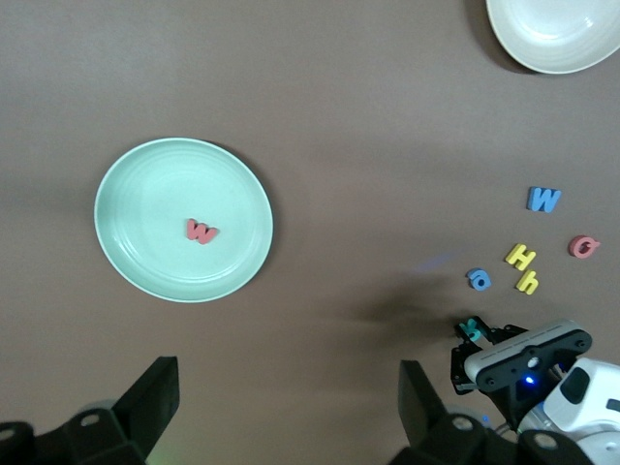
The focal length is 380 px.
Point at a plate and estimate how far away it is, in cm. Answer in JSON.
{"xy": [167, 184], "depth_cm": 43.5}
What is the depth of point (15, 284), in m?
0.461
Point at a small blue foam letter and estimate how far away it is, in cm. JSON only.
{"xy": [543, 199], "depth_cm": 49.3}
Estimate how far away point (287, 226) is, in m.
0.474
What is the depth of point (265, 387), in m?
0.555
